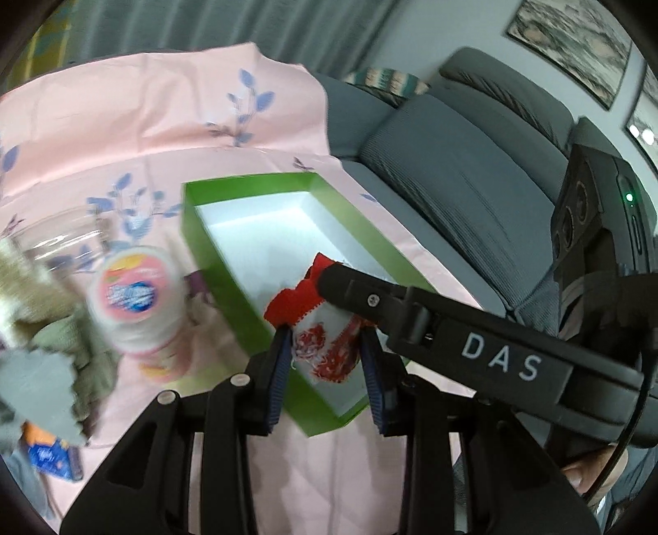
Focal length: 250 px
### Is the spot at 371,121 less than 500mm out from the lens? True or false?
false

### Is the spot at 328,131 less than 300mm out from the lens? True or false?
false

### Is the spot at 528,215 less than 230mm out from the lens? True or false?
false

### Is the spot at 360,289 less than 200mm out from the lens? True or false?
true

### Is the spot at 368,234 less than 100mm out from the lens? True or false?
false

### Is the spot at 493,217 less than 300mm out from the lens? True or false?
false

